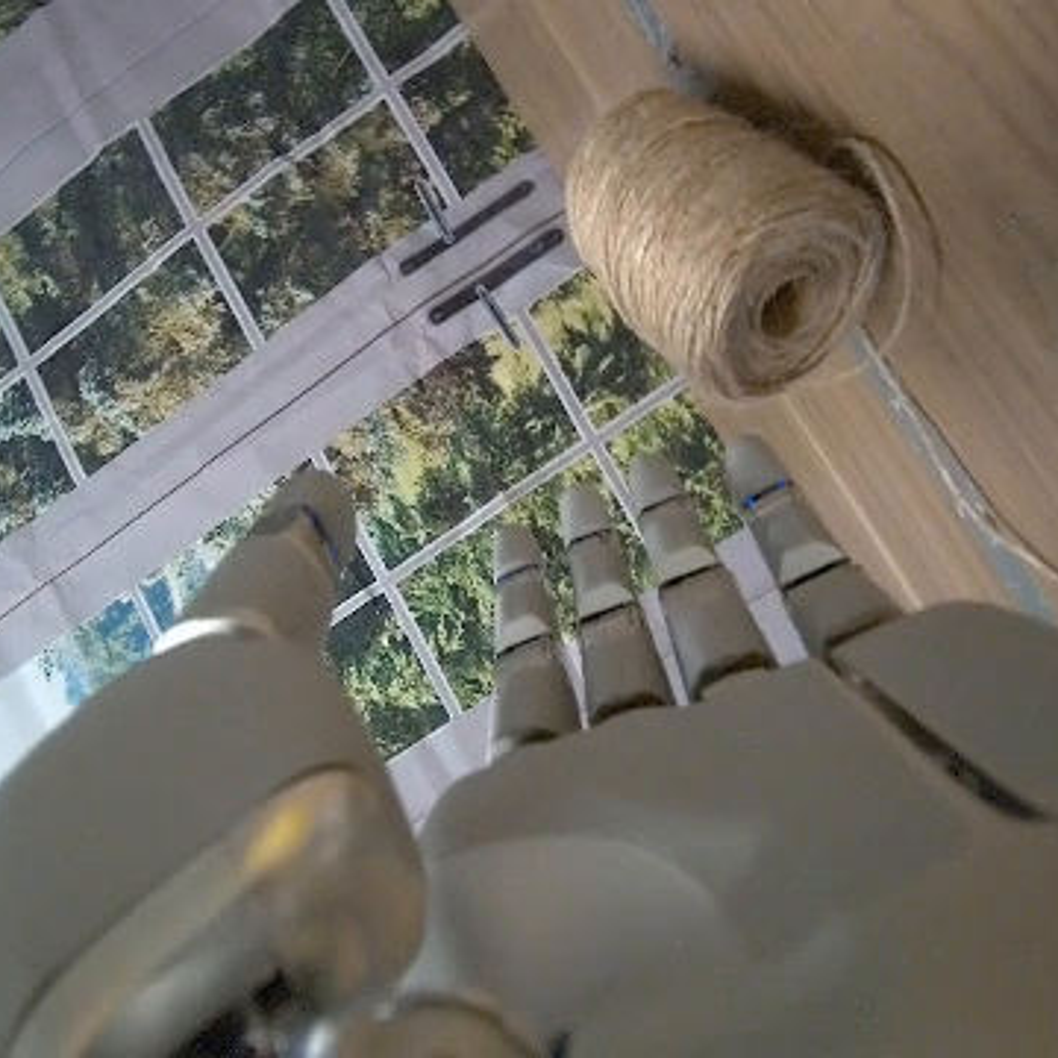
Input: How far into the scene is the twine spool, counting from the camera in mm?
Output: ~188 mm
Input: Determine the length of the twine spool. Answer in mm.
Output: ~115 mm
